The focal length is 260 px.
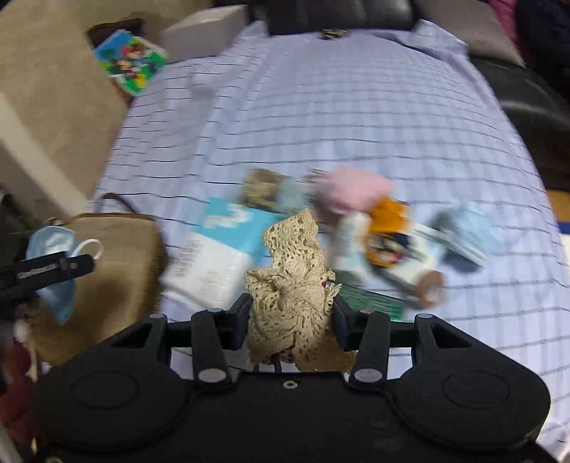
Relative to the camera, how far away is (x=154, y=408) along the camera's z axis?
4.1 cm

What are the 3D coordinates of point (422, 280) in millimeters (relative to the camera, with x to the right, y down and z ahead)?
(135, 47, 251)

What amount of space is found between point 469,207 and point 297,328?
252 mm

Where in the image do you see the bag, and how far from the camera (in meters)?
(114,270), 0.363 meters

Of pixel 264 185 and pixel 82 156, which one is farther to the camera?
pixel 82 156

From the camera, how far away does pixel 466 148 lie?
343mm

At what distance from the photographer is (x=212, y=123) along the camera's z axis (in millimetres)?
440

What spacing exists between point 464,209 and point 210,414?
28.8 centimetres

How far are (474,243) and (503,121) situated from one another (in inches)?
16.29

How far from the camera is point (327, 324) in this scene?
0.121 m

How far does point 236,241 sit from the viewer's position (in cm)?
31.4

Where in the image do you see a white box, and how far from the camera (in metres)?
(202, 34), 0.565 metres

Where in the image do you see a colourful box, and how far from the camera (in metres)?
[130,60], 0.640 metres

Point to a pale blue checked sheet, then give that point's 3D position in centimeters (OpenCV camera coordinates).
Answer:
[338,106], at (8.6, -23.8, 44.8)

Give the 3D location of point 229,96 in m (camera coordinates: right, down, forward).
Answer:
(-0.127, -0.282, 0.478)

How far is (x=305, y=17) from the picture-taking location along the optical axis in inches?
32.38

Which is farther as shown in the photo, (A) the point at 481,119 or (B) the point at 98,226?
(A) the point at 481,119

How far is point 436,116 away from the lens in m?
0.394

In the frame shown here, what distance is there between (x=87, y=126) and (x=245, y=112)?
0.477 meters

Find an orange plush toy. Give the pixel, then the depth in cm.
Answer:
(386, 232), 25.9 cm

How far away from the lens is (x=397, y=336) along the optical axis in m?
0.085

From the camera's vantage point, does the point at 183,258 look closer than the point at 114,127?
Yes
